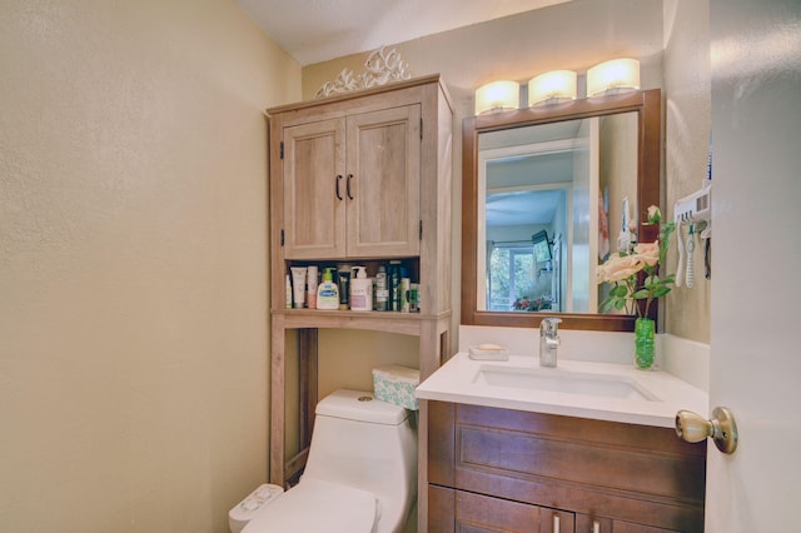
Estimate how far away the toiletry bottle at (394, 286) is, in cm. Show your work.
Endpoints: (394, 260), (393, 311)
Real span ≈ 22.1 cm
Span in the image = sqrt((394 - 393)^2 + (311 - 260)^2) = 51 px
Focal length ≈ 350 px
Depth = focal length * real span / span in the image = 350 * 22.1 / 51 = 151.7 cm
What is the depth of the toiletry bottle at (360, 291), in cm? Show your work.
Endpoints: (361, 266), (361, 311)
Real span ≈ 19.4 cm
Span in the image = 311 - 266 = 45 px
Depth = focal length * real span / span in the image = 350 * 19.4 / 45 = 150.9 cm
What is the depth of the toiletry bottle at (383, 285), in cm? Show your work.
Endpoints: (381, 265), (382, 311)
Real span ≈ 20.2 cm
Span in the image = sqrt((382 - 381)^2 + (311 - 265)^2) = 46 px
Depth = focal length * real span / span in the image = 350 * 20.2 / 46 = 153.7 cm
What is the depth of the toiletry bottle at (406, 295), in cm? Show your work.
Endpoints: (405, 277), (405, 313)
Real span ≈ 15.4 cm
Span in the image = 313 - 277 = 36 px
Depth = focal length * real span / span in the image = 350 * 15.4 / 36 = 149.7 cm
